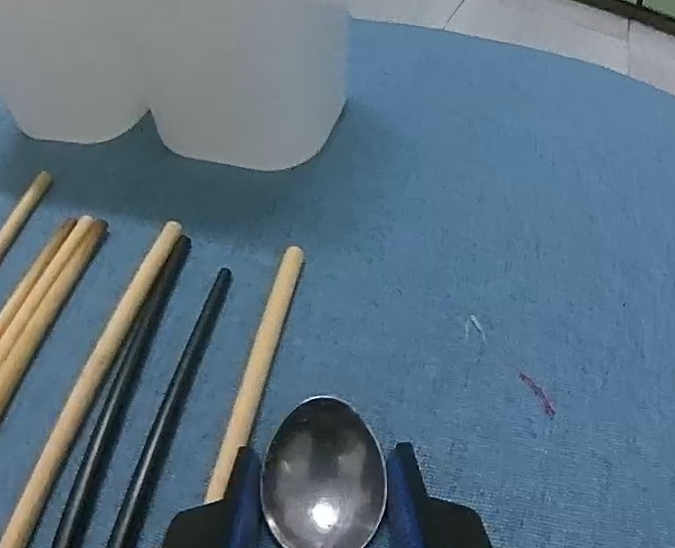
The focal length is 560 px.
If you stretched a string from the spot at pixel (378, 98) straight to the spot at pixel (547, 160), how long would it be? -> Around 2.8in.
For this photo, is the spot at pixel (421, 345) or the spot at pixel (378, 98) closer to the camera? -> The spot at pixel (421, 345).
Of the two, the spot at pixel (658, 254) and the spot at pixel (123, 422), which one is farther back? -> The spot at pixel (658, 254).
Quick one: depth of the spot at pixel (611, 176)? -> Around 7.6in.
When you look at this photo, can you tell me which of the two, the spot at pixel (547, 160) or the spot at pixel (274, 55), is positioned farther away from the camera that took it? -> The spot at pixel (547, 160).
